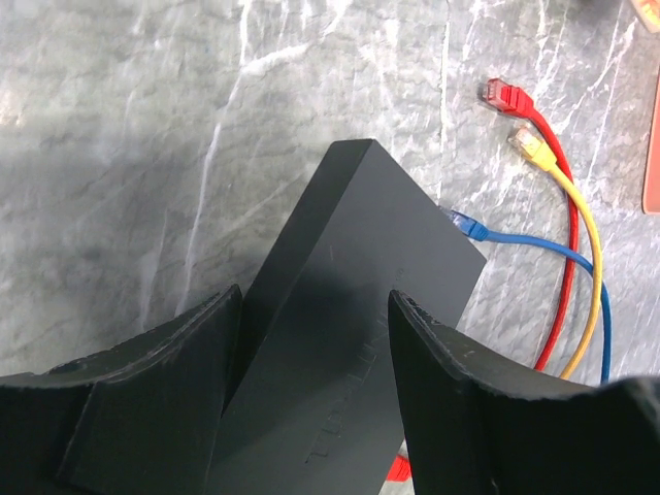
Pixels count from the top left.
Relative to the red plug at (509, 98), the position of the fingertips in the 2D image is lower.
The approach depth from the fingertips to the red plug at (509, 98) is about 131 millimeters.
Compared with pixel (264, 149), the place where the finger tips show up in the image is lower.
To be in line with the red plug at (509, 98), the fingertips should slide 107 millimeters right.
